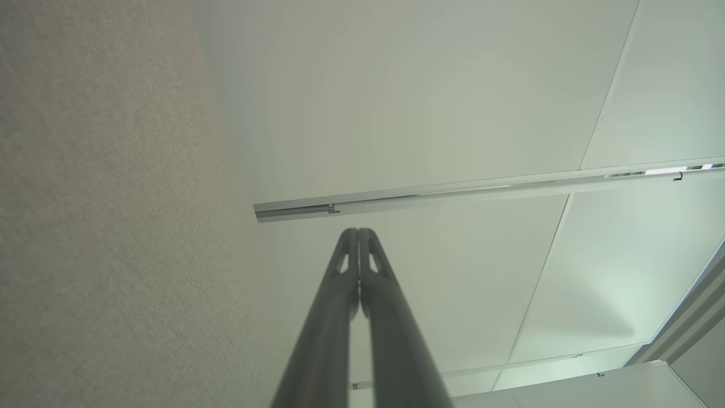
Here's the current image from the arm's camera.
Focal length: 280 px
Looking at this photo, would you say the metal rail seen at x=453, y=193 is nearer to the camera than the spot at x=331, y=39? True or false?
false

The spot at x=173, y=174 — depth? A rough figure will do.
9 in

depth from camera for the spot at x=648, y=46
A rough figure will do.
23 in

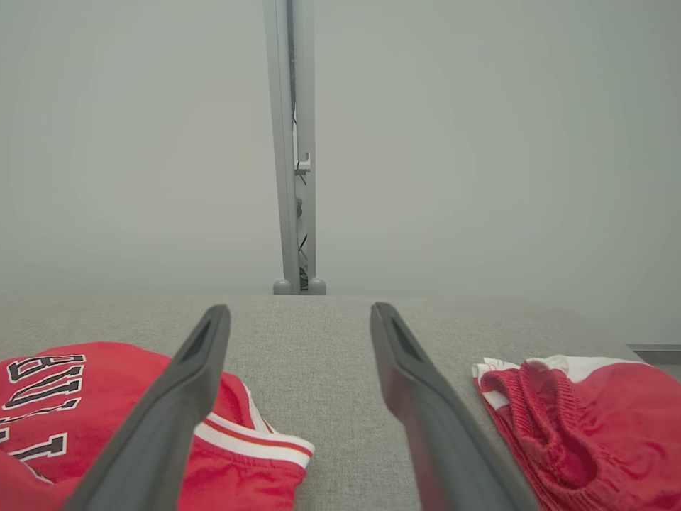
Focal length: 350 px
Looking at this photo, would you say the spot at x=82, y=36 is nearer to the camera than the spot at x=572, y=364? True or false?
false

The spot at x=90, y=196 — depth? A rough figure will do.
25 in

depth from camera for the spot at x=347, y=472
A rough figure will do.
9 in

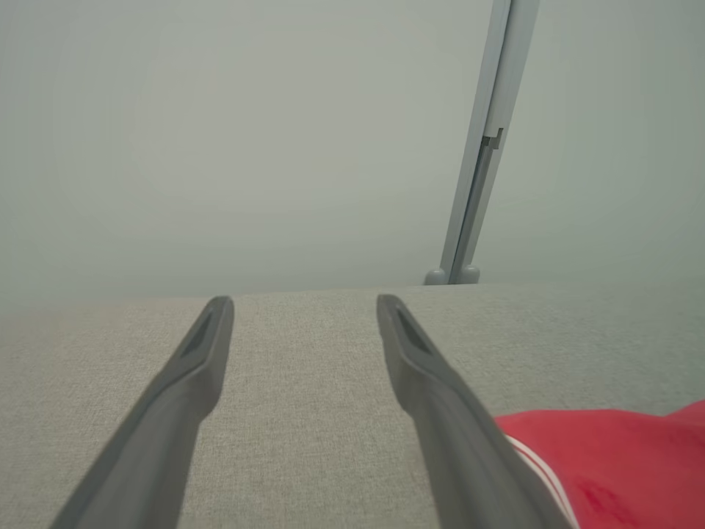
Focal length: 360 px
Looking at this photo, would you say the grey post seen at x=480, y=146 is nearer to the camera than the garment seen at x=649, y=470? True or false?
false

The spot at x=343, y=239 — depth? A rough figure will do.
26 in

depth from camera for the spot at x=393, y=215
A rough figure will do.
26 in

